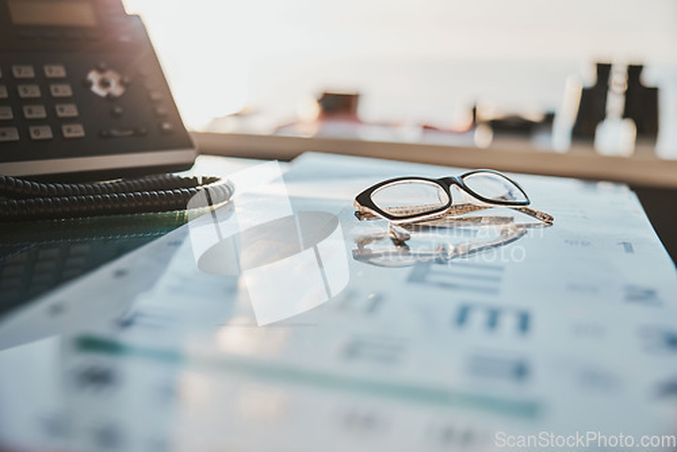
What's the depth to the black eyeglass frame at column 446, row 187?
A) 643 mm B) 390 mm
Answer: A
Depth to the eyeglasses at column 439, row 198, please.
A) 1278 mm B) 643 mm
Answer: B
What's the distance to the eyeglass lens at column 410, row 198 from the camera position?
A) 673 mm B) 190 mm C) 358 mm
Answer: A
How far is the eyeglass temple arm at column 455, row 211 from me, looking through this camera?
A) 307 mm B) 146 mm C) 70 mm D) 643 mm
Answer: D
the depth at pixel column 482, row 313?
A) 2175 mm B) 1025 mm C) 228 mm D) 483 mm
Answer: D
Less than 1000 mm from the camera: is that where pixel column 169, row 133 is?
A) Yes B) No
Answer: A
